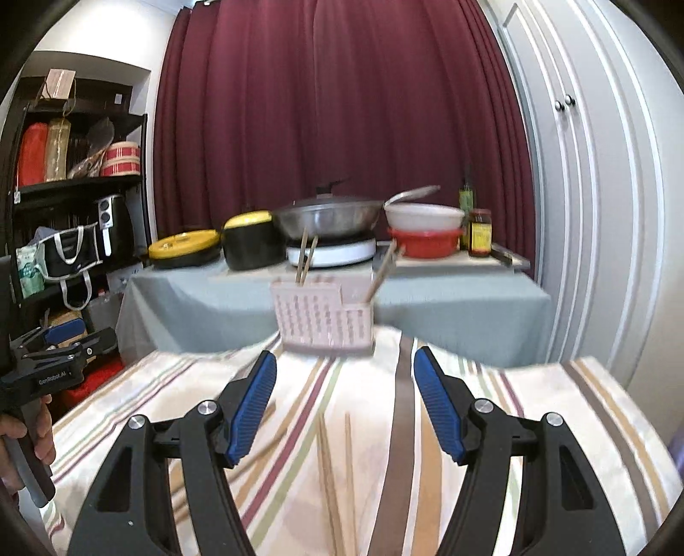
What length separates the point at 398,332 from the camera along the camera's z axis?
55.5 centimetres

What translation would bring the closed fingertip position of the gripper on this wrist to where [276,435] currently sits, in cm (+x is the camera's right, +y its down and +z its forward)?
(-9.3, 15.9, 17.3)

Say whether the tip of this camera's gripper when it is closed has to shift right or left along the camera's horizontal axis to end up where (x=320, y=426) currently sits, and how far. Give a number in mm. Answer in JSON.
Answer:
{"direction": "left", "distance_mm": 35}

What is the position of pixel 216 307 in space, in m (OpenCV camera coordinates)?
(-0.350, 0.051, 0.650)

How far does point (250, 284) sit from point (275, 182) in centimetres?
59.0

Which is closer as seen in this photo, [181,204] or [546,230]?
[546,230]

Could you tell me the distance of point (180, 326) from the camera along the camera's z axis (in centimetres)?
72.1

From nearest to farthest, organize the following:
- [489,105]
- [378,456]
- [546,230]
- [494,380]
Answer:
[378,456] < [494,380] < [489,105] < [546,230]

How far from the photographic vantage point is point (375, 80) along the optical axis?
0.833 metres

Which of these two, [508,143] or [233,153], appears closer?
[508,143]

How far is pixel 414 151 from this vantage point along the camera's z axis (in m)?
0.914

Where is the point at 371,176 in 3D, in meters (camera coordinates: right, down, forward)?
(0.105, -0.452, 0.981)

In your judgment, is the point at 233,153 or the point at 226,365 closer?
the point at 226,365

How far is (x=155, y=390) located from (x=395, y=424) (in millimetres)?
436

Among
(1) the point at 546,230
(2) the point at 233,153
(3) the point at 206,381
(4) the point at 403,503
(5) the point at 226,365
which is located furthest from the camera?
(2) the point at 233,153

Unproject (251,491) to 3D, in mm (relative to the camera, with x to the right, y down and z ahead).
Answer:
(-105, 224, 211)

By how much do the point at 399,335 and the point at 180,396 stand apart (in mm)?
459

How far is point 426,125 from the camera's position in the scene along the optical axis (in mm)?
865

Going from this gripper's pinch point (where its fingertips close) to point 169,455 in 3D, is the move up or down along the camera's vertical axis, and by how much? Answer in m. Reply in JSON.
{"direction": "down", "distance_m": 0.018}

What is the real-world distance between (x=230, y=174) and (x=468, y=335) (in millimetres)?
1157

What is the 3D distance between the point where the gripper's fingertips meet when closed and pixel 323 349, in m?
0.364

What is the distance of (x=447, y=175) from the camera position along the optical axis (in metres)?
0.932

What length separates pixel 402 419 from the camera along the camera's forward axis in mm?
318

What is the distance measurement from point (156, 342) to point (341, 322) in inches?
28.05

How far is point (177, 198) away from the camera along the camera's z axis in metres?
1.112

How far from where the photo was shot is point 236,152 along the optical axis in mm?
1033

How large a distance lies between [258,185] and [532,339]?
1174 millimetres
